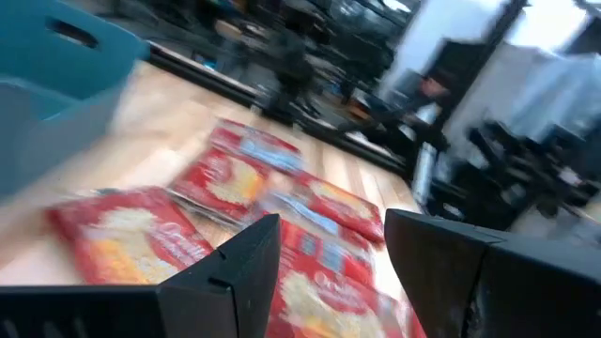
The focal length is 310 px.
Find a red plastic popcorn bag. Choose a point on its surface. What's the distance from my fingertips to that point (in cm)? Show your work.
Where the fingertips would meet: pixel (331, 225), depth ≈ 11.0 cm
Red plastic popcorn bag: pixel (220, 184), depth ≈ 40.7 cm
Forward = object depth − fingertip depth = 40.7 − 11.0 = 29.7 cm
Right of the fingertips ≈ -12.1 cm
Down from the fingertips ≈ -0.2 cm
Distance = √(forward² + right² + down²) = √(29.7² + (-12.1)² + (-0.2)²) = 32.1 cm
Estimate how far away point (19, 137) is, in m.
0.225
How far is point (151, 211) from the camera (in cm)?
30.5
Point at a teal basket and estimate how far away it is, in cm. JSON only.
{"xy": [69, 54], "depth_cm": 40.0}
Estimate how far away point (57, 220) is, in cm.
25.3
